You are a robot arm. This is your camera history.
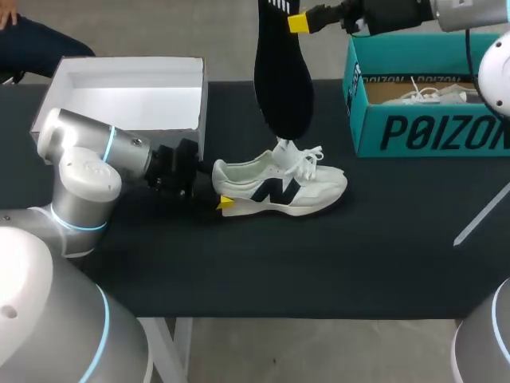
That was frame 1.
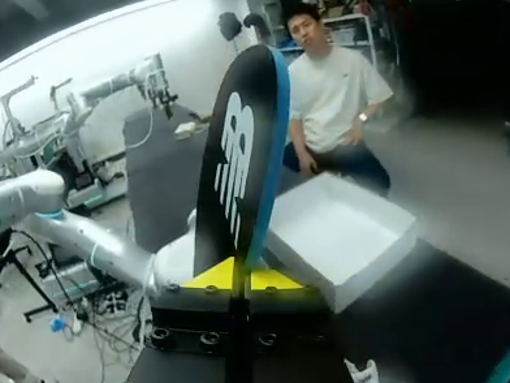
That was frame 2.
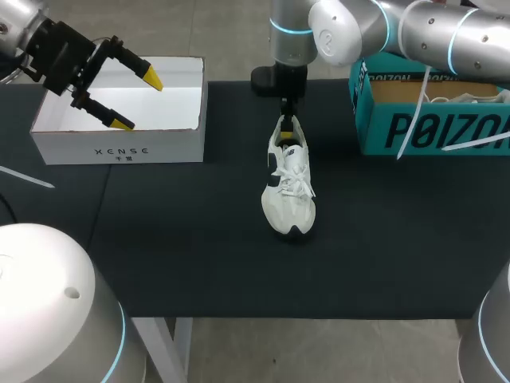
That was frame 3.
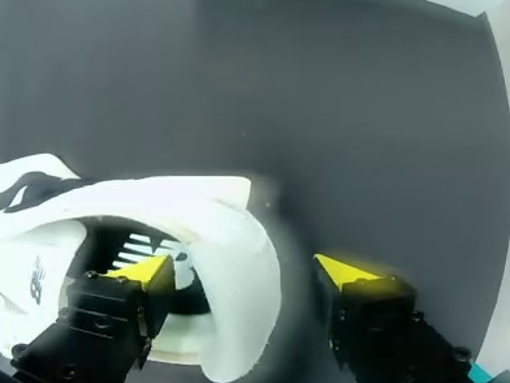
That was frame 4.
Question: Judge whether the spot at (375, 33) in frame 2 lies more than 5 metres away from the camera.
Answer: no

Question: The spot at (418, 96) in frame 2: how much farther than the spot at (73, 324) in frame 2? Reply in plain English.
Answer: By about 1.78 metres.

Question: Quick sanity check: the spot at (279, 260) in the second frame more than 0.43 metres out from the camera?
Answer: yes

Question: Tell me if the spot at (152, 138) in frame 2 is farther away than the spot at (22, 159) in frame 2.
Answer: yes

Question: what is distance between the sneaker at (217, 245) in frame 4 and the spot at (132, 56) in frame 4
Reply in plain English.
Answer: Close to 0.16 metres.

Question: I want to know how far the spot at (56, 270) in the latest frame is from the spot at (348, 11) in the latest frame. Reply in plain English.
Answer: My estimate is 0.25 metres.

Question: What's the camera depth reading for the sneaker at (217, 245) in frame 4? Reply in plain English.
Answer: Maybe 0.09 metres.

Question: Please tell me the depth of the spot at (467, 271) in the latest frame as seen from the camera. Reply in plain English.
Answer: 0.20 metres, roughly.

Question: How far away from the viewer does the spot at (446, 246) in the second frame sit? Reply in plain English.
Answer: About 1.45 metres.

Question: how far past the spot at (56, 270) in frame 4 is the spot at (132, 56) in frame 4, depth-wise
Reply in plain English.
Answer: Estimated 0.07 metres.

